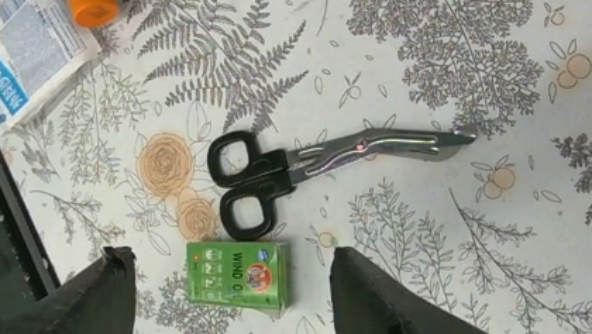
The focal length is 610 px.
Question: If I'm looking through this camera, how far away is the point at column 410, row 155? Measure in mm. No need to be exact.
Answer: roughly 316 millimetres

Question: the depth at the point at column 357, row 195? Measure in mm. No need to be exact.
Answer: roughly 327 millimetres

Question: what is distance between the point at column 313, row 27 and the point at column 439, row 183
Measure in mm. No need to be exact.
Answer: roughly 109 millimetres

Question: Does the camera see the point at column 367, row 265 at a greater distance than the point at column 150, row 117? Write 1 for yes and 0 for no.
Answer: 0

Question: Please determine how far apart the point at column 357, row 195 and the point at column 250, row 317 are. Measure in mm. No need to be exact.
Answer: roughly 94 millimetres

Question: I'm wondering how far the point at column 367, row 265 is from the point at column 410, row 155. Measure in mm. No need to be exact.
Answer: roughly 192 millimetres

